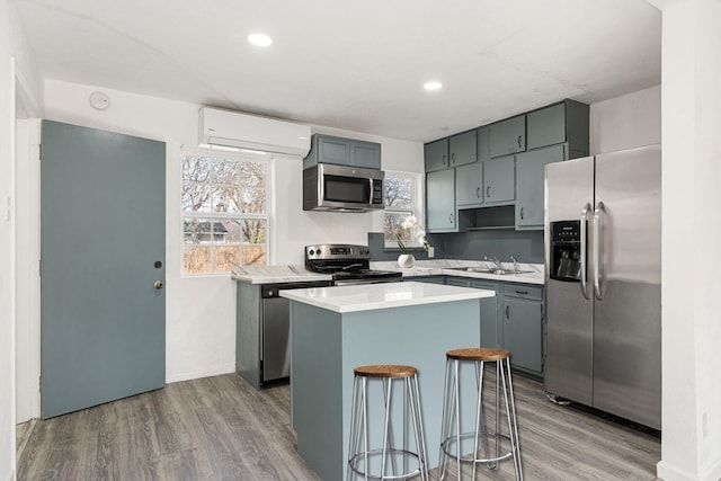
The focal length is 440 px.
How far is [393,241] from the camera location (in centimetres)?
527

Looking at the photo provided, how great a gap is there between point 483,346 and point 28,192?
154 inches

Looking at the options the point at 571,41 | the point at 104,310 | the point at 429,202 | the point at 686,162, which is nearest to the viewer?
the point at 686,162

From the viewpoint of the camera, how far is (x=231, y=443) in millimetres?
2645

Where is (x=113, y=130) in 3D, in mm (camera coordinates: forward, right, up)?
(3572, -2002, 894)

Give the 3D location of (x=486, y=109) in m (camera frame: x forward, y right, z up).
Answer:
(4.13, 1.18, 1.22)

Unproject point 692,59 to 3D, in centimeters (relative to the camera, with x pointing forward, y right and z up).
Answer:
(208, 157, 86)

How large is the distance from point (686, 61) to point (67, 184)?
3.81m

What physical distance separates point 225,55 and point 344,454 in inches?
99.6

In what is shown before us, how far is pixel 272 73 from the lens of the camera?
127 inches

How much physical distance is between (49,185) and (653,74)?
4428 mm

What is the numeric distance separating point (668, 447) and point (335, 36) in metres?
2.87

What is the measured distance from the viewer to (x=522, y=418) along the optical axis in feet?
9.80

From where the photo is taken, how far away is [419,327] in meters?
2.33

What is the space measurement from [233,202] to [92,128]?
4.36 feet

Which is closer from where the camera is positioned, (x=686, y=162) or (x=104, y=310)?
(x=686, y=162)

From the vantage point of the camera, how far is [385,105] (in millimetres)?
3996

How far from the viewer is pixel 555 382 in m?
3.23

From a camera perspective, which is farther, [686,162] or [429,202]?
[429,202]

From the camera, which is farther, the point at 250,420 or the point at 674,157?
the point at 250,420

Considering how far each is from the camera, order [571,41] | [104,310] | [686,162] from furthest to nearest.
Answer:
[104,310]
[571,41]
[686,162]

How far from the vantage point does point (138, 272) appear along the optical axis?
3488mm

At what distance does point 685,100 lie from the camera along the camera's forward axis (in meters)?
2.11
